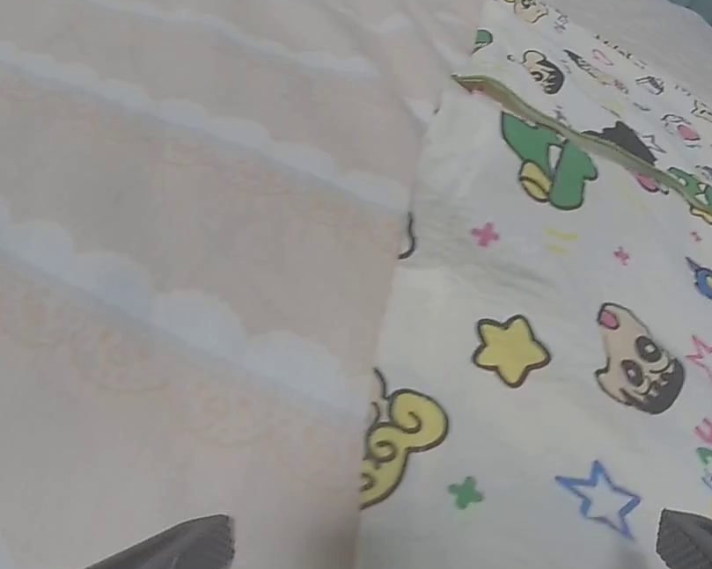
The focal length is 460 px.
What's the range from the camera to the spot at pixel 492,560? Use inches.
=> 3.8
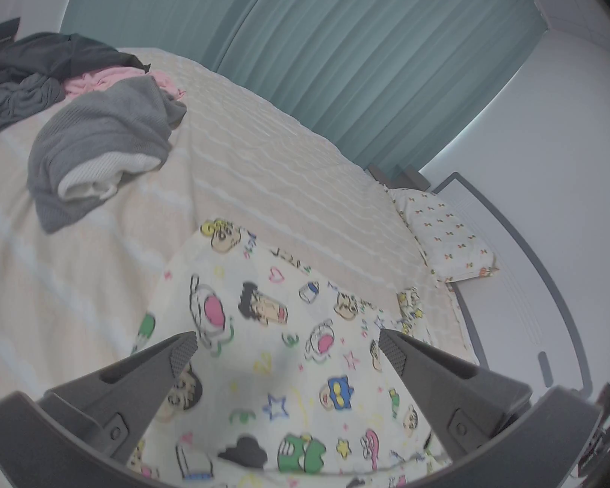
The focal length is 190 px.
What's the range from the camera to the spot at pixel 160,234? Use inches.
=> 6.6
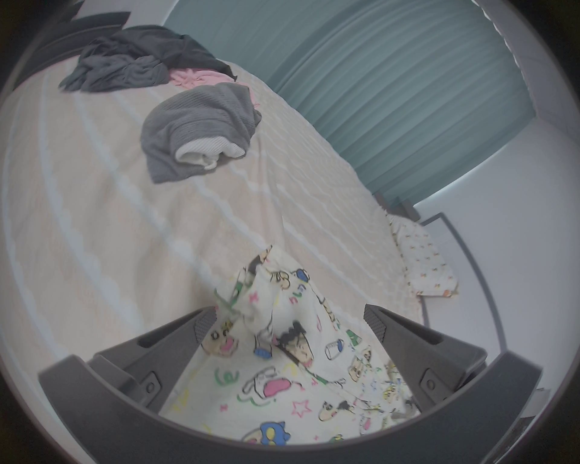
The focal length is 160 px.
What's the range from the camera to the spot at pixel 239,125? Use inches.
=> 8.2
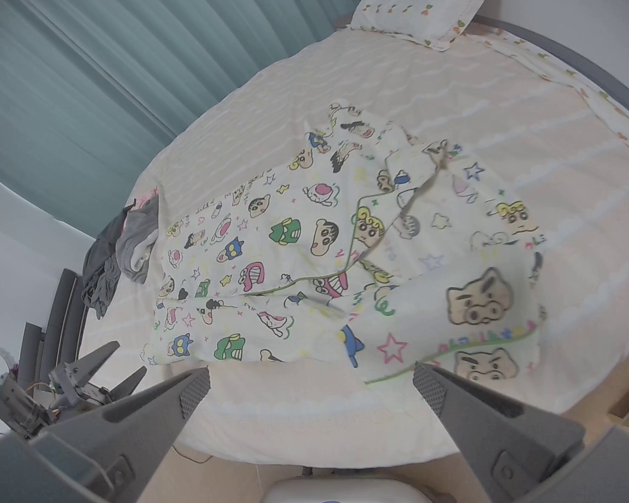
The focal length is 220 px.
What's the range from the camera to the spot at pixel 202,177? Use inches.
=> 22.5
